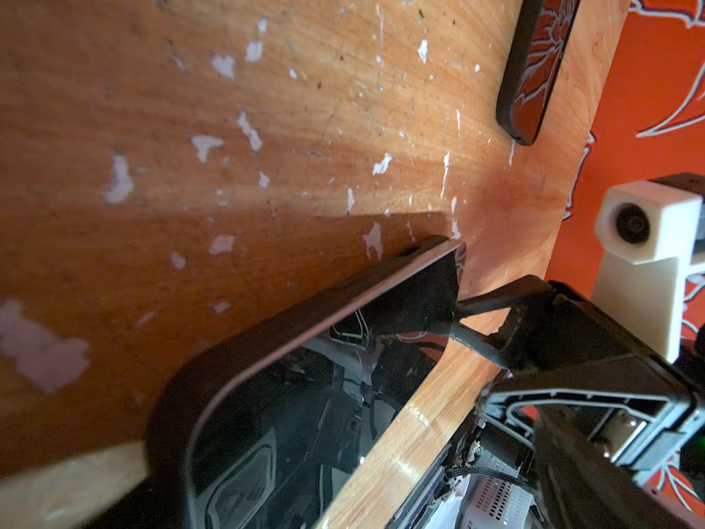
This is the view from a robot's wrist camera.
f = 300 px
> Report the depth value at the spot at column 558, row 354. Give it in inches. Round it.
7 inches
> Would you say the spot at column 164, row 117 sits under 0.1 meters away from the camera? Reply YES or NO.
YES
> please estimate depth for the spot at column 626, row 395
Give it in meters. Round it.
0.12 meters
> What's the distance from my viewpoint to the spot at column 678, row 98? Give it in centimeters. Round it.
42 centimeters
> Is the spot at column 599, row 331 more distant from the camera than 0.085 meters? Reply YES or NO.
YES
